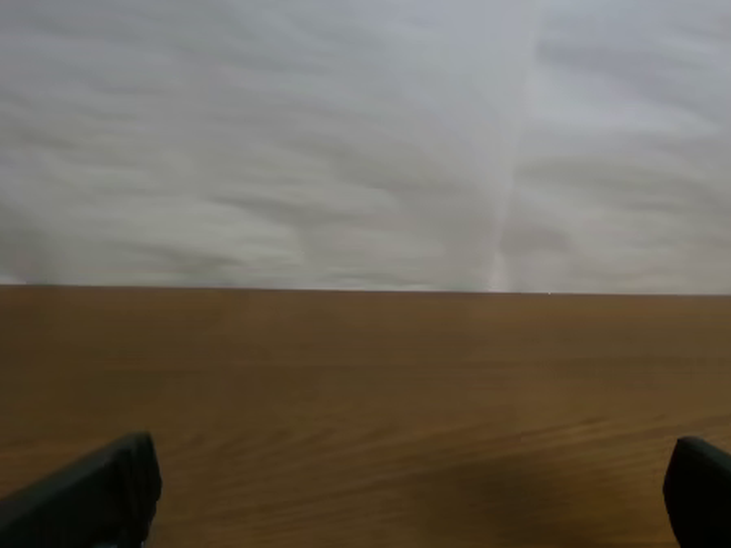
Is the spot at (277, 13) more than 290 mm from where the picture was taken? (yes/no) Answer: yes
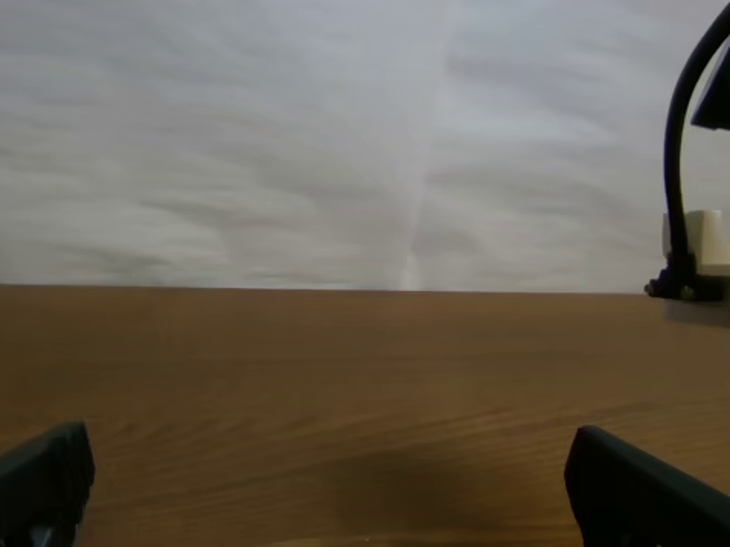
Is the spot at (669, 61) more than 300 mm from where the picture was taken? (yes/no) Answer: yes
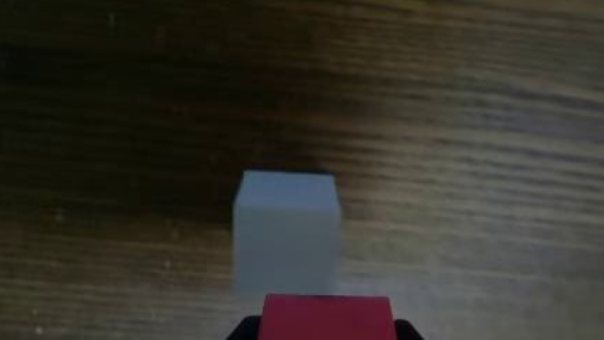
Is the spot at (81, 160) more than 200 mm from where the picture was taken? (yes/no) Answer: no
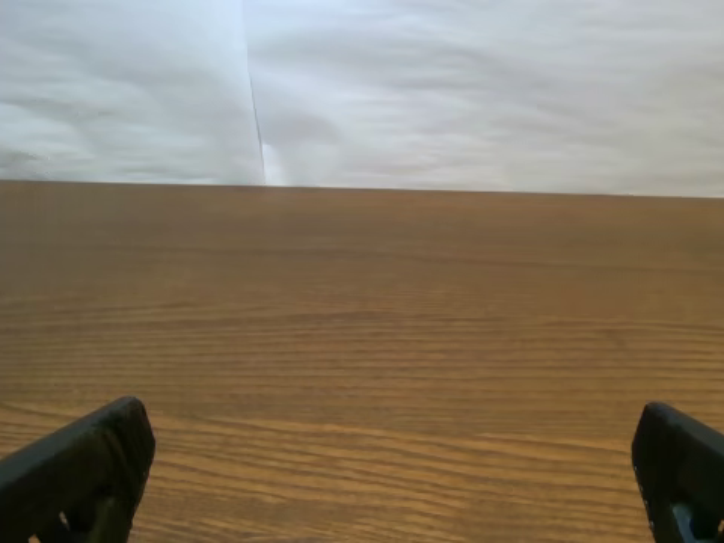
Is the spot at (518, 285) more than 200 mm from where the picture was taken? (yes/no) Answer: yes
